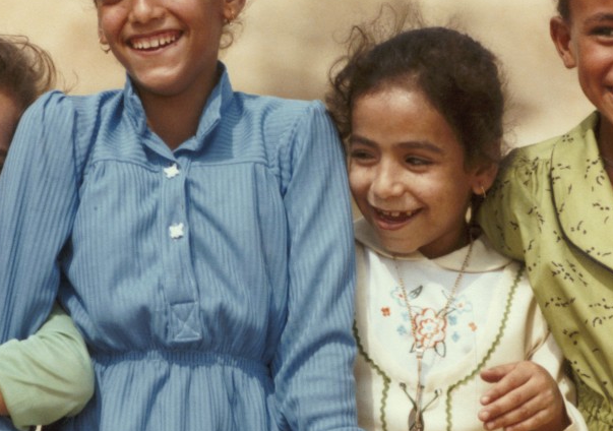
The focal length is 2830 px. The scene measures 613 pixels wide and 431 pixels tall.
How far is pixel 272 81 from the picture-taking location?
10.1 m

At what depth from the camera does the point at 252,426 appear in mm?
5104

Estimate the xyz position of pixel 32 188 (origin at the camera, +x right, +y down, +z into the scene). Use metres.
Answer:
(-0.50, -0.05, 5.13)

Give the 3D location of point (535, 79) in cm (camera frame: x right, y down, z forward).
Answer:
(81, -48, 1003)

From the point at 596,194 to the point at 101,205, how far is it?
3.37 feet

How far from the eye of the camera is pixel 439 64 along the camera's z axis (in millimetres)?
5669

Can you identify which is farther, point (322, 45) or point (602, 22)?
point (322, 45)

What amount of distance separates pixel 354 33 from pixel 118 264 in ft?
4.39

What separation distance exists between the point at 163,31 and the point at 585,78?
0.86 meters

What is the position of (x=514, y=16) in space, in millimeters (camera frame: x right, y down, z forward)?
(743, -708, 10068)

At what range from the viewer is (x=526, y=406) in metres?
5.04

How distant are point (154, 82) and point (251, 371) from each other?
60 cm

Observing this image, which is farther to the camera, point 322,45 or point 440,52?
point 322,45

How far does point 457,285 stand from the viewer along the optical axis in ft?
18.4

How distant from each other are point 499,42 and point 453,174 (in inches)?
177

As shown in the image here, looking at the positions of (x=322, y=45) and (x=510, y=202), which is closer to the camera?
(x=510, y=202)

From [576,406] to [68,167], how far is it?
110 centimetres

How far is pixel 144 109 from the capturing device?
5.47m

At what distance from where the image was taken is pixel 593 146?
225 inches

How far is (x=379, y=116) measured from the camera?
18.4 ft

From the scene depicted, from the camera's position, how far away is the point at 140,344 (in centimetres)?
508
